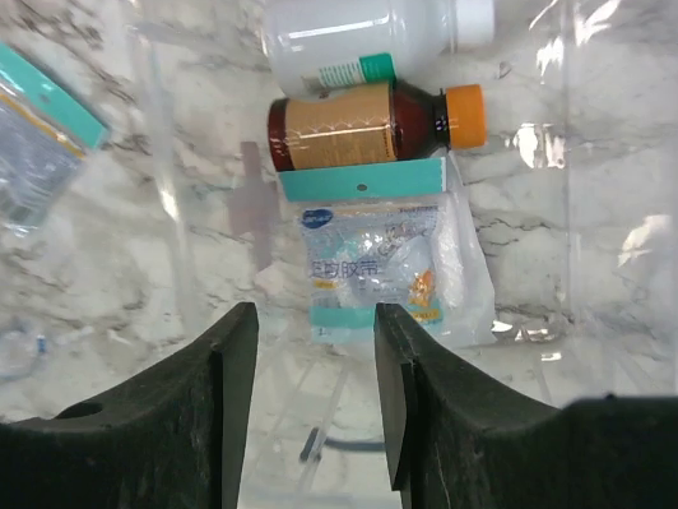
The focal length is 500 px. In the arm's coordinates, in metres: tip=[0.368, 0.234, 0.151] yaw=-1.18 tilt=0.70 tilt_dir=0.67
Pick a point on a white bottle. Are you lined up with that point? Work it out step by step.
White bottle: at (366, 31)
Spot straight below the gripper: (369, 243)
Gap right in the picture ≈ 0.001 m
Gap up in the picture ≈ 0.096 m
Picture right, in the arm's axes = (cos(yaw), sin(yaw)) = (cos(-1.18), sin(-1.18)) = (0.381, -0.925)
Picture up, in the arm's axes = (-sin(yaw), cos(yaw)) = (0.925, 0.381)
Move = gap right × picture right + gap up × picture up = 0.001 × (0.381, -0.925) + 0.096 × (0.925, 0.381) = (0.089, 0.036) m
Target = tip + move = (0.368, 0.234) + (0.089, 0.036) = (0.457, 0.270) m
Distance to move = √(0.089² + 0.036²) = 0.096 m
Lined up (within 0.02 m)? 0.096 ≥ 0.02, so no
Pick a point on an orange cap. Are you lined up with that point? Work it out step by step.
Orange cap: at (465, 100)
Spot straight below the gripper: (369, 243)
Gap right in the picture ≈ 0.044 m
Gap up in the picture ≈ 0.067 m
Picture right, in the arm's axes = (cos(yaw), sin(yaw)) = (cos(-1.18), sin(-1.18)) = (0.381, -0.925)
Picture up, in the arm's axes = (-sin(yaw), cos(yaw)) = (0.925, 0.381)
Move = gap right × picture right + gap up × picture up = 0.044 × (0.381, -0.925) + 0.067 × (0.925, 0.381) = (0.079, -0.015) m
Target = tip + move = (0.368, 0.234) + (0.079, -0.015) = (0.447, 0.219) m
Distance to move = √(0.079² + (-0.015)²) = 0.080 m
Lined up (within 0.02 m)? 0.080 ≥ 0.02, so no
